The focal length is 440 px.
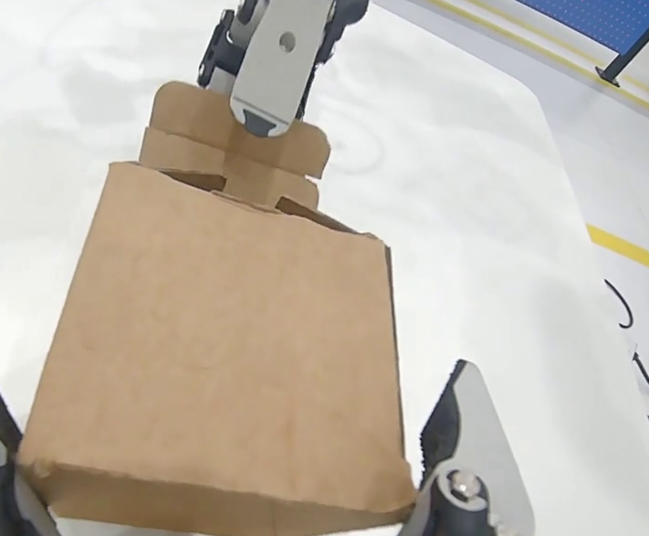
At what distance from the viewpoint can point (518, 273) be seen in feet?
1.081

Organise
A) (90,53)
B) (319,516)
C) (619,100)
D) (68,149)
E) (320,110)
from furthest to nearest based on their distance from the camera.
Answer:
(619,100) > (320,110) > (90,53) > (68,149) > (319,516)

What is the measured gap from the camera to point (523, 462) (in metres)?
0.224

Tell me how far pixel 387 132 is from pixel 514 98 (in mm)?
242

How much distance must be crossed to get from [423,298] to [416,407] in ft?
0.238

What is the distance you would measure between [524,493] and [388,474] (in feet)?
0.087

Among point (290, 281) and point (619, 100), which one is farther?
point (619, 100)

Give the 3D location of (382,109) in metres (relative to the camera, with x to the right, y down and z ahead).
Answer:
(0.044, -0.125, 0.390)

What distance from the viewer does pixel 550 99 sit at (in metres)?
2.475

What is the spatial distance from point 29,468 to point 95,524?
0.074 m

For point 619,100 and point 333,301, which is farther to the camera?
point 619,100

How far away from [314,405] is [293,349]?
1.4cm

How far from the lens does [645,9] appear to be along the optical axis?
8.932 feet

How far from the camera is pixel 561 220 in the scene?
0.409 m

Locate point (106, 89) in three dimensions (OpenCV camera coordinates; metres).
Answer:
(-0.129, -0.108, 0.258)

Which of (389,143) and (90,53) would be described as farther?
(389,143)

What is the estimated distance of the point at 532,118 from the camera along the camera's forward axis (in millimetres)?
527

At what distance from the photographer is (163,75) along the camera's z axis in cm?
29.0

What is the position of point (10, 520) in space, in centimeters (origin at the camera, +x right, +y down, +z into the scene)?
(-5.3, 4.3, 6.0)

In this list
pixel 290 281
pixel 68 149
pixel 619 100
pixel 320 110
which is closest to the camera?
pixel 290 281

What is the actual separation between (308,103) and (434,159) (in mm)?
106

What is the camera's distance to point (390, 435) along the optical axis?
0.329ft

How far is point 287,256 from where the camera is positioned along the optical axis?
4.78 inches
